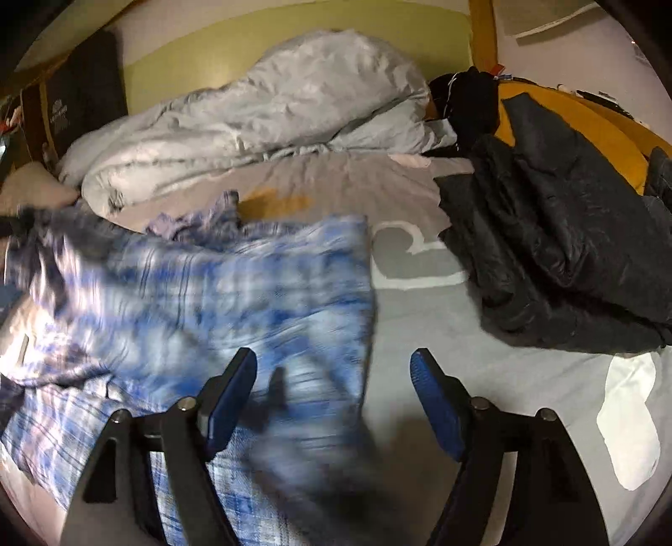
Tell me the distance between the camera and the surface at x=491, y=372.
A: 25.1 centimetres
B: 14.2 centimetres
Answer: B
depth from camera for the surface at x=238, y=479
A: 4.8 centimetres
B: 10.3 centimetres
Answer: B
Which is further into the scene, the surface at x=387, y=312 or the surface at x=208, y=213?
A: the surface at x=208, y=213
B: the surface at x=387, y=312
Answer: A
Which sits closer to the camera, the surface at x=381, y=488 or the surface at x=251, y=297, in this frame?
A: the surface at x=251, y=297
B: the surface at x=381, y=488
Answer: B
